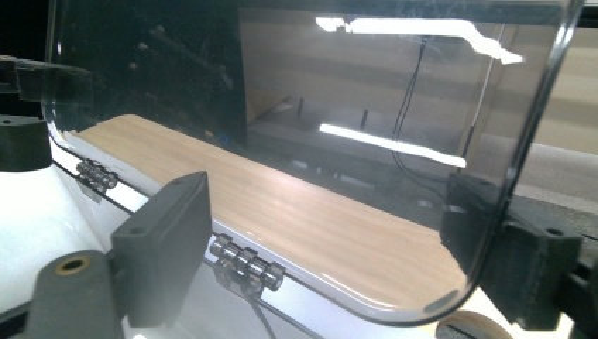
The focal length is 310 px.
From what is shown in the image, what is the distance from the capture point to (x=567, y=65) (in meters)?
0.932

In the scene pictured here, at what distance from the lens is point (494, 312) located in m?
0.205

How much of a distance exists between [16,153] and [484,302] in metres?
0.279

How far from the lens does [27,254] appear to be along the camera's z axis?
24.1 cm

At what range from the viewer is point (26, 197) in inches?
11.87

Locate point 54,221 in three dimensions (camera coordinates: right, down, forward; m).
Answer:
(-0.217, 0.046, 0.270)

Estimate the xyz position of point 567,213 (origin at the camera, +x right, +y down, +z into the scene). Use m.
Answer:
(1.026, 0.172, 1.159)

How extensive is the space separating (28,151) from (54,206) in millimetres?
197

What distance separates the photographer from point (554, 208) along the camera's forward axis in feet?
3.878

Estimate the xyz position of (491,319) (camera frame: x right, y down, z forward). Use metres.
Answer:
(0.128, 0.100, 0.202)

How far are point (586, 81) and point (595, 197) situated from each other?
551 millimetres

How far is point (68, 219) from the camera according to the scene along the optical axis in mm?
271

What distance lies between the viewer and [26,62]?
0.606 feet

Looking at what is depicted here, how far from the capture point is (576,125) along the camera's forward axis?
100.0cm

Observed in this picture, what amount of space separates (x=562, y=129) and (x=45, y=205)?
136.1cm

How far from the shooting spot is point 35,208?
28.6cm
